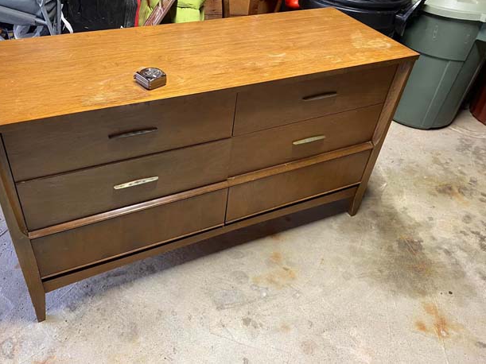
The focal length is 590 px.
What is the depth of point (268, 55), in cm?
173.6
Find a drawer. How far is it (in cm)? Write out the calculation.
Location: (117, 133)
Edges: (9, 154), (233, 111)
Size in the image = sqrt((233 - 9)^2 + (154 - 111)^2) = 228 px
Actual size: about 58.9 cm
Depth = focal length * actual size / size in the image = 590 * 58.9 / 228 = 152.4 cm
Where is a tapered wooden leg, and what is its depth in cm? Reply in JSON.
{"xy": [14, 219], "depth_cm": 151.4}
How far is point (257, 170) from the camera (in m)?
1.837
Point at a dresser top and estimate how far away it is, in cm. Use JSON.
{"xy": [166, 49], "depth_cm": 173.0}
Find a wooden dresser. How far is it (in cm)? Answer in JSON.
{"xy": [176, 133], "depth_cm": 159.8}
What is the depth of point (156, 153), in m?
1.610
